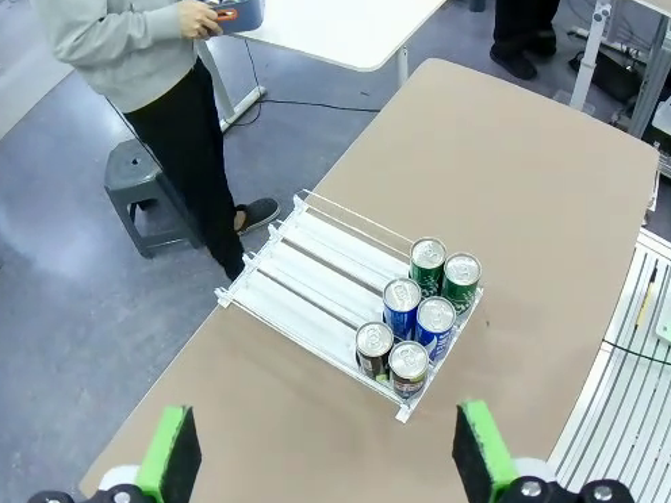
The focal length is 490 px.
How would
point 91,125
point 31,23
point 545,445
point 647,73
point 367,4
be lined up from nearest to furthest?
1. point 545,445
2. point 367,4
3. point 647,73
4. point 91,125
5. point 31,23

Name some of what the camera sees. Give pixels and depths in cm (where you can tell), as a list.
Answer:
- white table (353,3): 129.1 cm
- brown tabletop (529,164): 91.5 cm
- white wire three-lane dispenser (301,273)
- blue rectangular plastic bin (248,3): 105.0 cm

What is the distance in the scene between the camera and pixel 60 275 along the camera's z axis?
79.46 inches

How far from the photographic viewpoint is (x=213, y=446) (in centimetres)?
70.5

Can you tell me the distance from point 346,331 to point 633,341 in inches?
22.95

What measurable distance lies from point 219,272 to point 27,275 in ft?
3.40

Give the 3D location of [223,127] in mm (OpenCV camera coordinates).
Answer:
(-552, -616, 2322)

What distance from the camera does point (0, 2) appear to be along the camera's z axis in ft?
13.88

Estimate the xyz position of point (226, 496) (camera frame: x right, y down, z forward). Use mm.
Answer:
(-164, 372, 661)

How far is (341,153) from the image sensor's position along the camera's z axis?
2201mm

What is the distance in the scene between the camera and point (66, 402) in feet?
5.53

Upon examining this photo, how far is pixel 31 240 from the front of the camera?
2155 mm

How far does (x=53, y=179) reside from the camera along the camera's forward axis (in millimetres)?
2372

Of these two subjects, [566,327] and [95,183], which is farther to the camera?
[95,183]

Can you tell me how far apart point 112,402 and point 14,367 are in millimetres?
584

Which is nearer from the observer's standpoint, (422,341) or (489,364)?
(422,341)

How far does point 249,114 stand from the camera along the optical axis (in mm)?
2403

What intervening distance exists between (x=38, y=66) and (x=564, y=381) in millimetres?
3921
